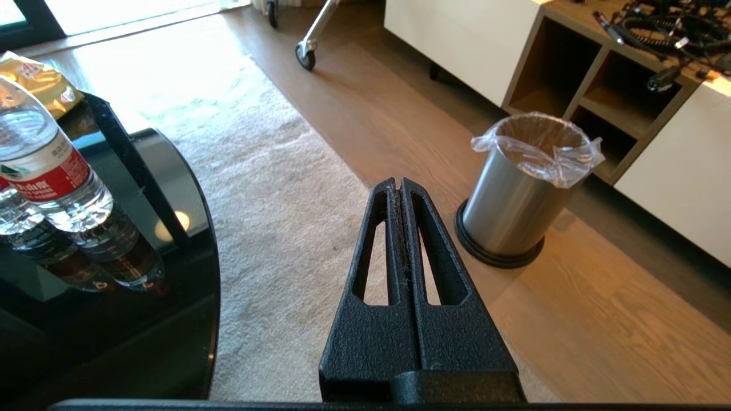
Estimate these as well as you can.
(1) Depth to the trash bin located at 514,210, please. Give it in mm.
Solution: 776 mm
(2) In this picture, how far from the camera is the spot at 426,29, in mm?
Solution: 1258 mm
(3) Based on this photo, what's the distance between the spot at 604,215 and the trash bin located at 514,210, in mm?
Solution: 423 mm
(4) In this image, is the spot at 578,147 over 1000 mm away from the camera? Answer yes or no.
Solution: no
(5) I want to know how far the spot at 290,136 is from the camera. Give it in mm.
Solution: 1170 mm
